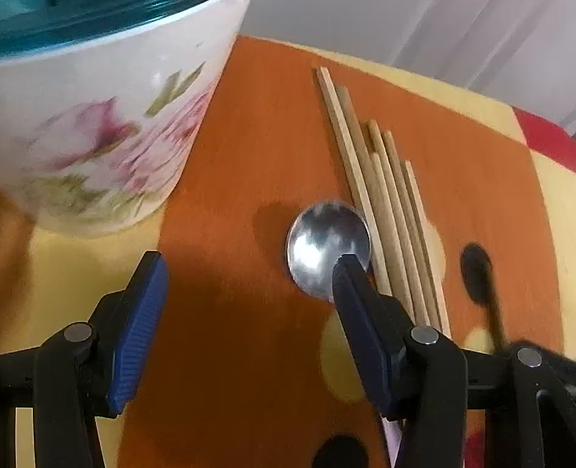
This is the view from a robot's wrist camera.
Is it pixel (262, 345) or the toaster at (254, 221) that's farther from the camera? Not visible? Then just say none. none
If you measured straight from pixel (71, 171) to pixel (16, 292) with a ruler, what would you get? roughly 80 millimeters
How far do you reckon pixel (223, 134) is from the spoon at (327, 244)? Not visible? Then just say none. roughly 76 millimeters
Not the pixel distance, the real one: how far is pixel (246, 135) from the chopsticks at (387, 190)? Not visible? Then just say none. roughly 79 millimeters
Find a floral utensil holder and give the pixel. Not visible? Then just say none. (108, 115)
